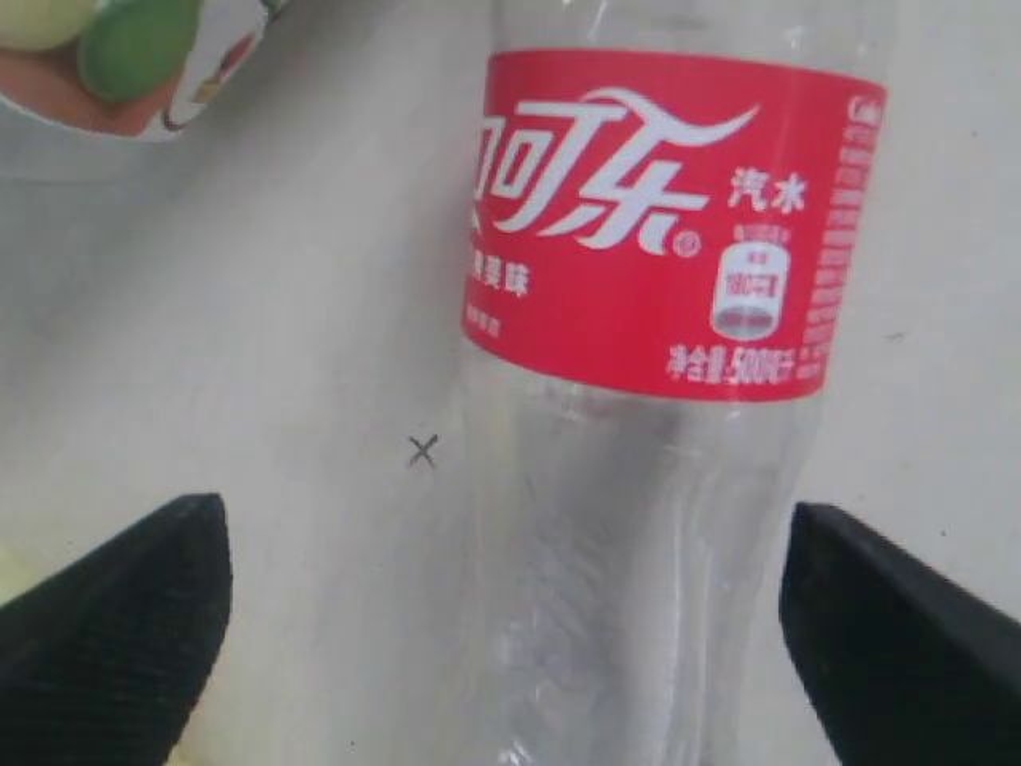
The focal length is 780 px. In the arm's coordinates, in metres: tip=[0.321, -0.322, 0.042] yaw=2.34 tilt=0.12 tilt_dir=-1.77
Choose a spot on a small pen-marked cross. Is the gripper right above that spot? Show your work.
Small pen-marked cross: at (423, 452)
Where the gripper would land: (532, 424)
Gap right in the image ≈ -0.025 m
Gap up in the image ≈ -0.007 m
Image right, in the arm's axes = (cos(yaw), sin(yaw)) = (cos(2.34), sin(2.34)) = (-0.696, 0.718)
Image up, in the arm's axes = (-sin(yaw), cos(yaw)) = (-0.718, -0.696)
Move = gap right × image right + gap up × image up = -0.025 × (-0.696, 0.718) + (-0.007) × (-0.718, -0.696) = (0.022, -0.013) m
Target = tip + move = (0.321, -0.322) + (0.022, -0.013) = (0.343, -0.335) m
Distance to move = √(0.022² + (-0.013)²) = 0.026 m
Lined up (within 0.02 m)? 0.026 ≥ 0.02, so no
